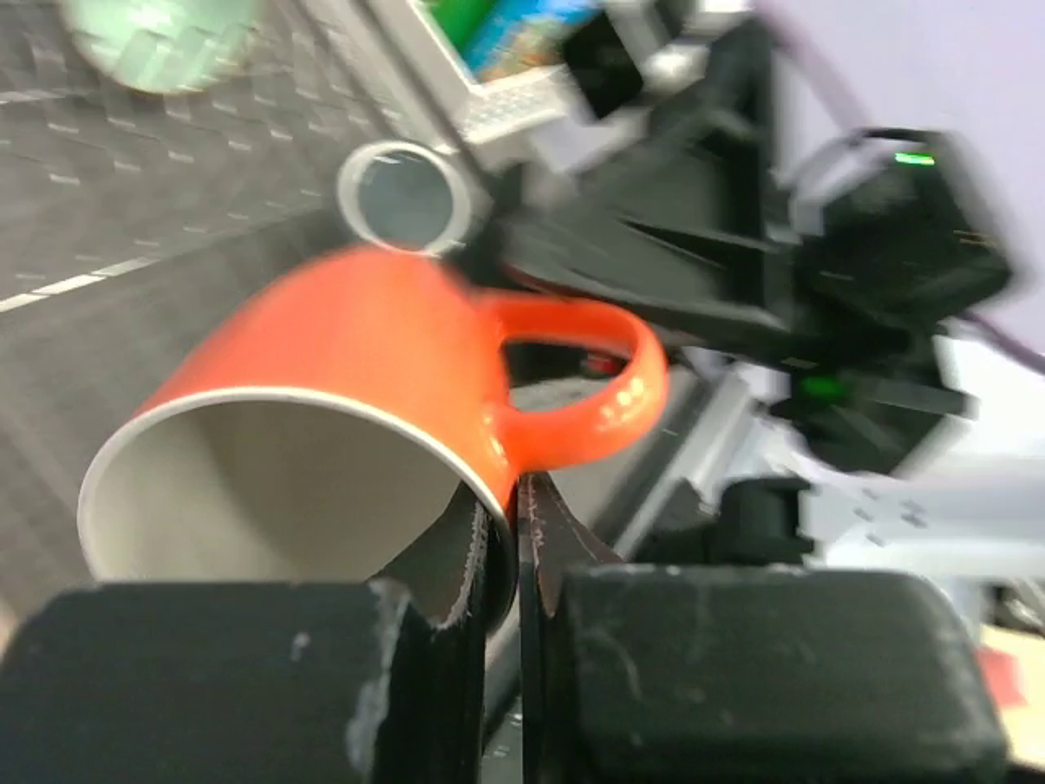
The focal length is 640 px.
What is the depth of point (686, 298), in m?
0.17
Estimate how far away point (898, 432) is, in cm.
28.0
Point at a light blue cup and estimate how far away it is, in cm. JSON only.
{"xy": [165, 48], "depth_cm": 38.5}
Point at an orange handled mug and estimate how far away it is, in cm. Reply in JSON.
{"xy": [317, 433], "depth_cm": 16.9}
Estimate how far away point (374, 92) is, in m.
0.55
